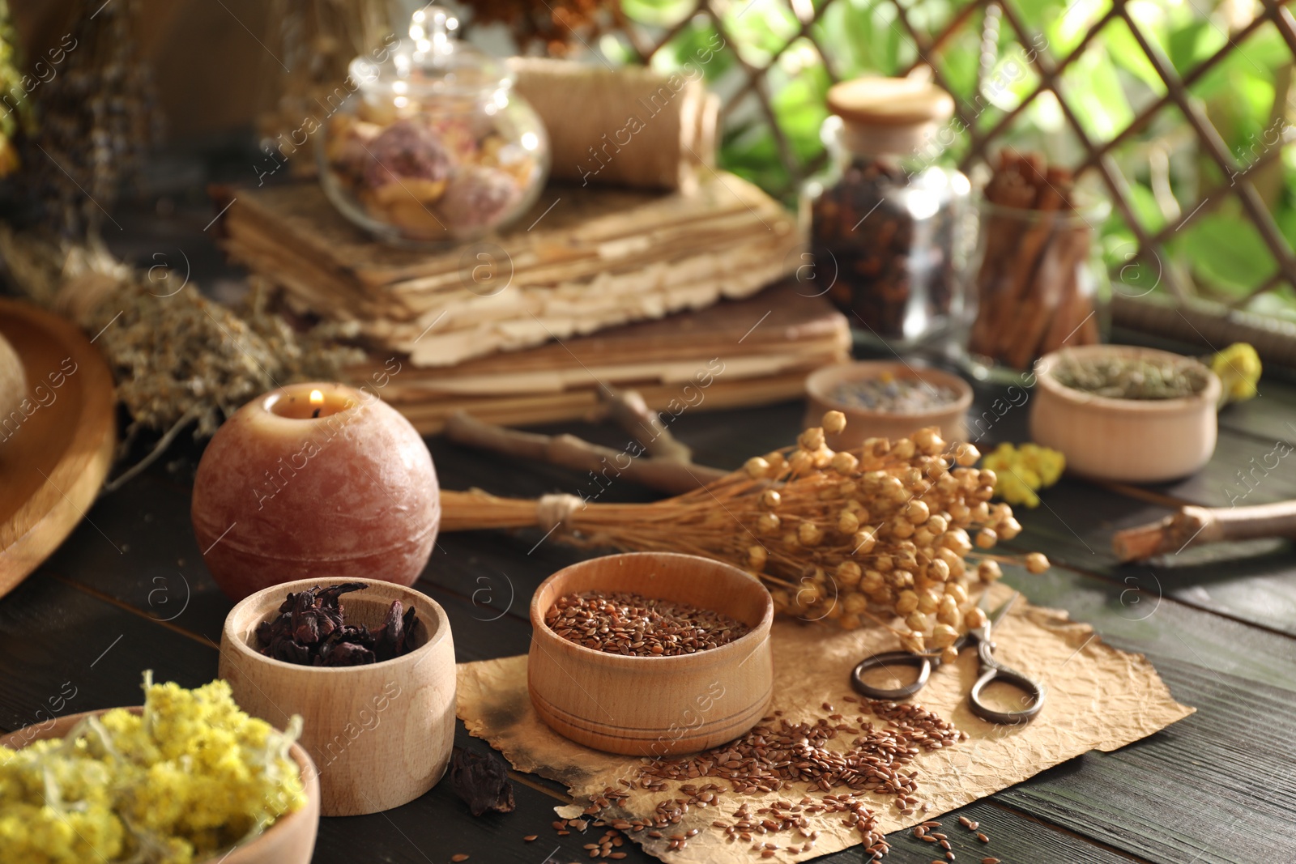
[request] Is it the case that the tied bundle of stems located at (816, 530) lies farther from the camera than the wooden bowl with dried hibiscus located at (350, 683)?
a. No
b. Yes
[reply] b
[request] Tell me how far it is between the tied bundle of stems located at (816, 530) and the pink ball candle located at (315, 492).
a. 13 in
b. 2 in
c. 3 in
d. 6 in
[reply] d
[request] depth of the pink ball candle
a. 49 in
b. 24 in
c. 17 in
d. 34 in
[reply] b
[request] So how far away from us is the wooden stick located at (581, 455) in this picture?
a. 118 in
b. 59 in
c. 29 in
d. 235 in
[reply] c
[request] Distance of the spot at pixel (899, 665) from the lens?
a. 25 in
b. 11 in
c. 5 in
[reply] a
